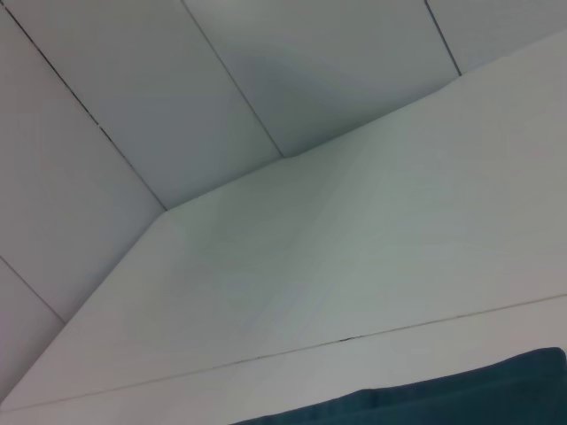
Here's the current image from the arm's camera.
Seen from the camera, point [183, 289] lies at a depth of 34 inches.
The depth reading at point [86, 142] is 47 inches.
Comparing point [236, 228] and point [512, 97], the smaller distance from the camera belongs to point [512, 97].
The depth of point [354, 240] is 26 inches.
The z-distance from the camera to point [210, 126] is 44 inches.
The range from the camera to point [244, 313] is 27 inches.
